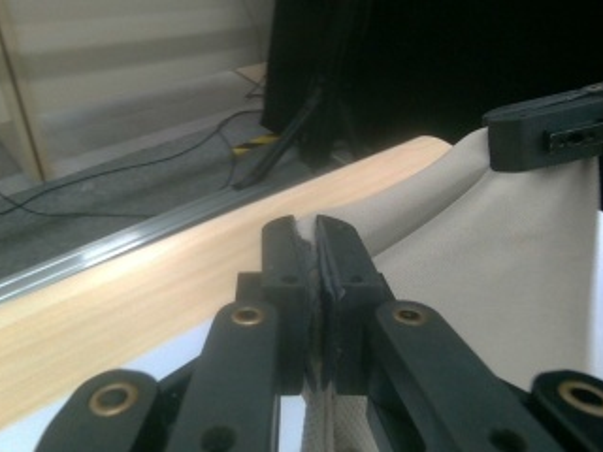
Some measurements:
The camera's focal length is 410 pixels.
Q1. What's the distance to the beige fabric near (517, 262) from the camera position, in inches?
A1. 7.1

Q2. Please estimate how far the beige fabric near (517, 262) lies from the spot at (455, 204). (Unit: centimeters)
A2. 3.6

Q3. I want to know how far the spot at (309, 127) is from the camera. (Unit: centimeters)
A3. 151.3

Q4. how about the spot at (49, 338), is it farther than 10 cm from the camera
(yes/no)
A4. yes

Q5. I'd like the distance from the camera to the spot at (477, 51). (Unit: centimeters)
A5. 104.6

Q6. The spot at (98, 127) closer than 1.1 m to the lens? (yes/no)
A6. no

